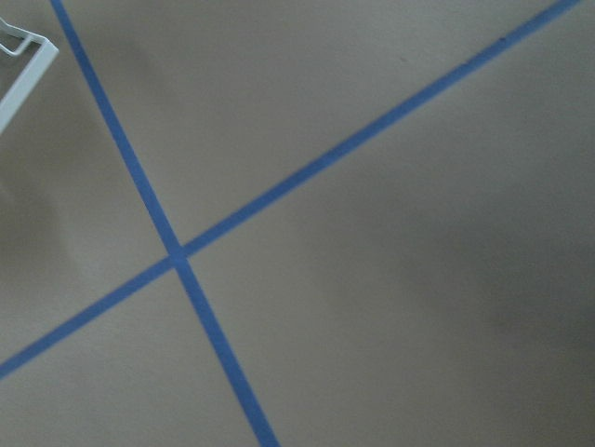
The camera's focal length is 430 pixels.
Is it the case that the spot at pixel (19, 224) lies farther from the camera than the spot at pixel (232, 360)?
yes
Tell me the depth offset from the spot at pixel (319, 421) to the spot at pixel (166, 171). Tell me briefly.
0.077 m behind.
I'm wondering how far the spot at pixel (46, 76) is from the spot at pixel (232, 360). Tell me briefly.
Around 0.301 m.
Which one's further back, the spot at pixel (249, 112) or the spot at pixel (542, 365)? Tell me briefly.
The spot at pixel (249, 112) is further away.
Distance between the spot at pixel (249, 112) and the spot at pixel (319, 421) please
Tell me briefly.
0.213 m
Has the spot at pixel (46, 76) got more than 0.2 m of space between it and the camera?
yes
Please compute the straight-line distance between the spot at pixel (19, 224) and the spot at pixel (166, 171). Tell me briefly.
Close to 0.124 m.
